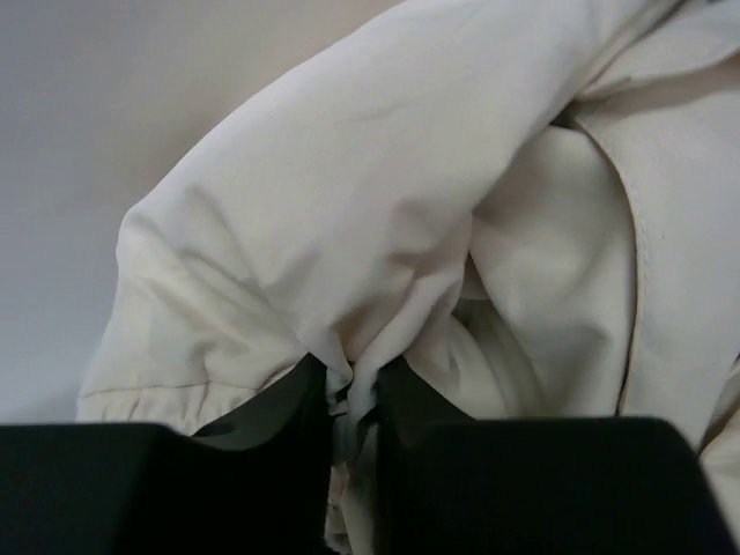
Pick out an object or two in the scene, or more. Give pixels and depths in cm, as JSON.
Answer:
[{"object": "trousers", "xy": [382, 208], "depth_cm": 10.6}]

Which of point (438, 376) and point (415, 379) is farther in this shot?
point (438, 376)

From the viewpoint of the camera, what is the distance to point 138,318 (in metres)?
0.132

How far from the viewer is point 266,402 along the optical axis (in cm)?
8.8

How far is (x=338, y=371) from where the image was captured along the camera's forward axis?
110mm

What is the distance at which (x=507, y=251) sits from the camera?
13.1 centimetres

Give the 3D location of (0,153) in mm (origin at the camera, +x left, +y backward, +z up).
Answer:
(110, -133, 38)

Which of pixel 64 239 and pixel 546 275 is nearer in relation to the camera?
pixel 546 275

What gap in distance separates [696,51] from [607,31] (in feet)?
0.077

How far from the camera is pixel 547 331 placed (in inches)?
5.04

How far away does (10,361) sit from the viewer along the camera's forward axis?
24.6 cm

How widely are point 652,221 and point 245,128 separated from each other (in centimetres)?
11.0

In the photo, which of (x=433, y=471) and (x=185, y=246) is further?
(x=185, y=246)

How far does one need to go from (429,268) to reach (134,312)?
8.7cm

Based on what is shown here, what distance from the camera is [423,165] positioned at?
107 mm

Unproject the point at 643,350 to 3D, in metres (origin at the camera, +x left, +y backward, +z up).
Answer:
(-0.074, -0.123, -0.019)

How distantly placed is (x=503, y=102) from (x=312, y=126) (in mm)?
47

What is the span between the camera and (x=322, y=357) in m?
0.110
